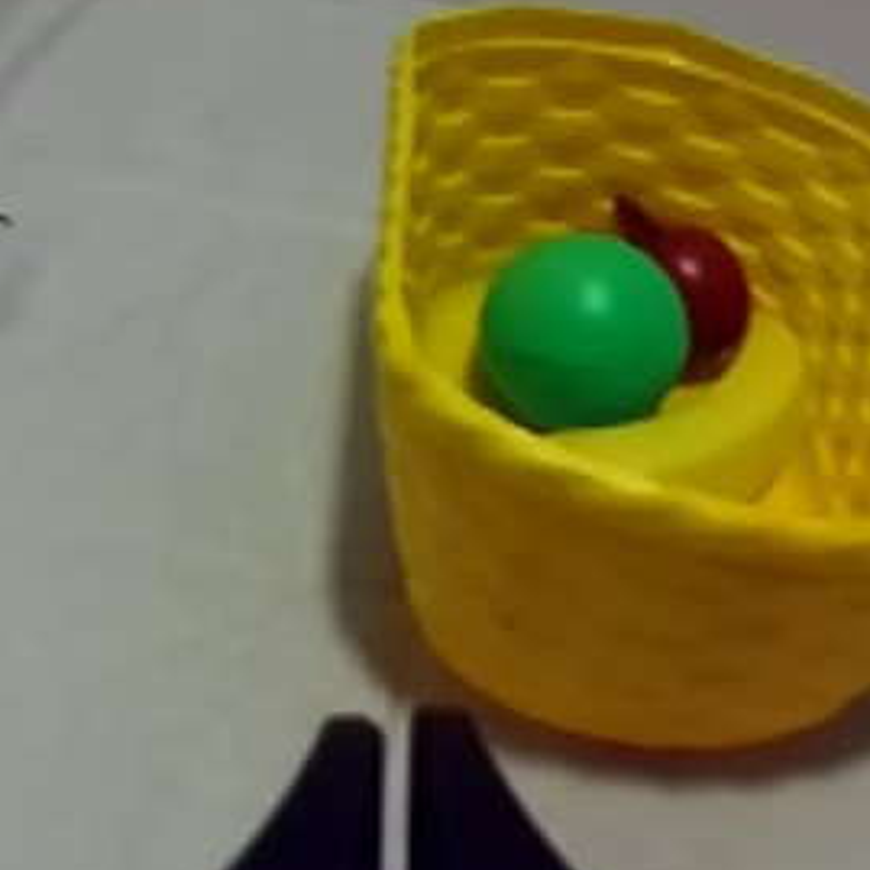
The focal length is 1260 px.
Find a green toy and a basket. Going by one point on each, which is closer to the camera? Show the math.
Green toy: at (580, 315), depth: about 36.2 cm
Basket: at (671, 616), depth: about 26.5 cm
Depths: 26.5 < 36.2
Closer: basket
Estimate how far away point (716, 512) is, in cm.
23.9
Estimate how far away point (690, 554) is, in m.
0.248
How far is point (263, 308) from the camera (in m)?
0.425
